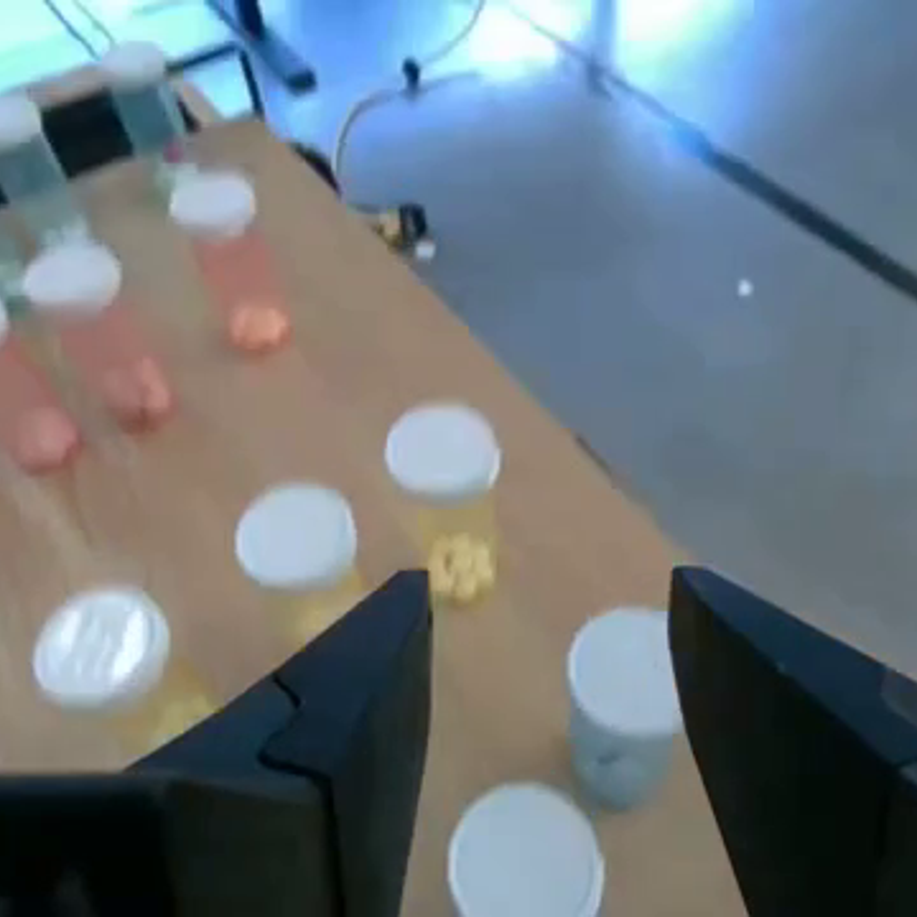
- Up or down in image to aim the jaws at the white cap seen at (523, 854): down
